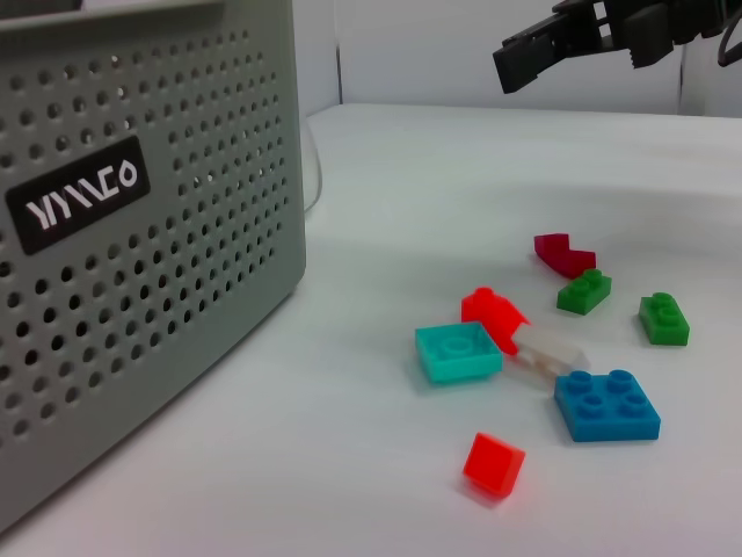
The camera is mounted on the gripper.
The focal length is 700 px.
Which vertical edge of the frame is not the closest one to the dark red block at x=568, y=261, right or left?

left

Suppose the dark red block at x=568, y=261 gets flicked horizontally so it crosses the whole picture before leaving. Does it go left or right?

left

